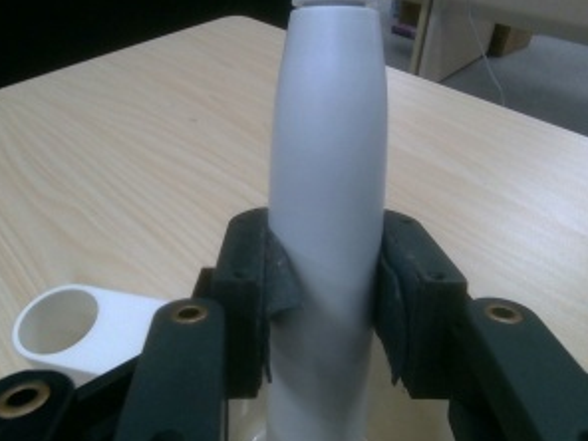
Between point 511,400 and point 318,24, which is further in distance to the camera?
point 318,24

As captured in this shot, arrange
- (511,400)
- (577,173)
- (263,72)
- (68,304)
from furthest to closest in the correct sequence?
(263,72) > (577,173) > (68,304) > (511,400)

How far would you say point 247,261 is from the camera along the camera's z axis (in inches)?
3.09

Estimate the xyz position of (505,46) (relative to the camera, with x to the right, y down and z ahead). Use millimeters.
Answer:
(992, -818, 2042)

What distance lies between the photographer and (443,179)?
0.31 metres

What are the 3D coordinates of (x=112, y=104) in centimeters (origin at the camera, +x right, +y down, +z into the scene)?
(-16.6, -10.6, 38.4)

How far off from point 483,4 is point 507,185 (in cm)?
148.3

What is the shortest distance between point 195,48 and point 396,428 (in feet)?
1.42

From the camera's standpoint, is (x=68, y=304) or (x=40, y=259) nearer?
(x=68, y=304)

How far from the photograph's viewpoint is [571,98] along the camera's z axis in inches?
70.74

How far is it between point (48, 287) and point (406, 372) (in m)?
0.22

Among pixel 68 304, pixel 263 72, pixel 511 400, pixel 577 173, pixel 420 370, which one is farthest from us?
pixel 263 72

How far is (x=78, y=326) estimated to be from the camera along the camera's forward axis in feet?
0.36

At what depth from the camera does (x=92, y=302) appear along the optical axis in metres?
0.11

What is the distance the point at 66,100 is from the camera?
390 mm

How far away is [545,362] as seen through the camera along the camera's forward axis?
0.197ft

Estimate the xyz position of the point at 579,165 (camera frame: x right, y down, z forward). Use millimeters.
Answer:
(210, -40, 323)

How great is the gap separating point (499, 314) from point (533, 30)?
66.37 inches

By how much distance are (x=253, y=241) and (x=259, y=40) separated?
459 millimetres

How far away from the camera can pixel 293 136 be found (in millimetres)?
85

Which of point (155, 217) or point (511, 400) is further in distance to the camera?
point (155, 217)

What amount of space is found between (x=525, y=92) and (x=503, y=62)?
281 mm

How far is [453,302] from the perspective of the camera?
0.07 meters
